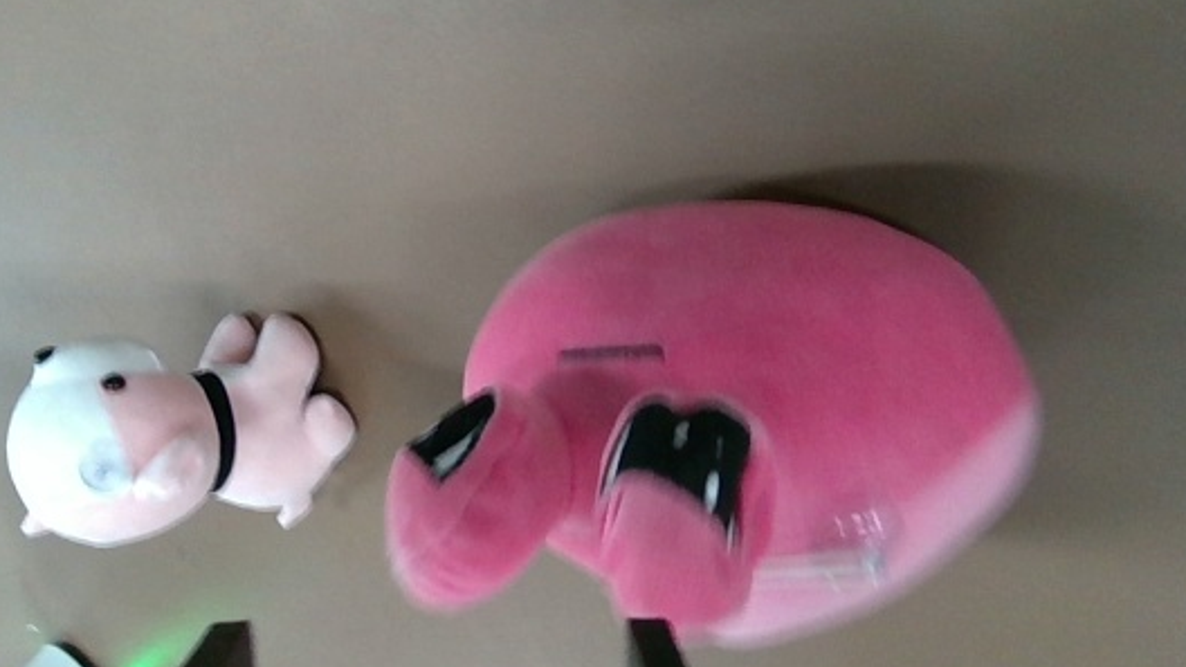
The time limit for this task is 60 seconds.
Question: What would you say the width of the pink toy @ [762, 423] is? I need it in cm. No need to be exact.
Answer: 17 cm

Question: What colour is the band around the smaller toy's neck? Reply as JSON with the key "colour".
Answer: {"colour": "black"}

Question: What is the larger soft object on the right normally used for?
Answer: It is normally used for playing with or cuddling.

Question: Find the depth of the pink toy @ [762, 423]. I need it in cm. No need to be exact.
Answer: 23 cm

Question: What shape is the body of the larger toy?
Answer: Its body is a rounded oval.

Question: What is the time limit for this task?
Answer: The time limit is 60 seconds.

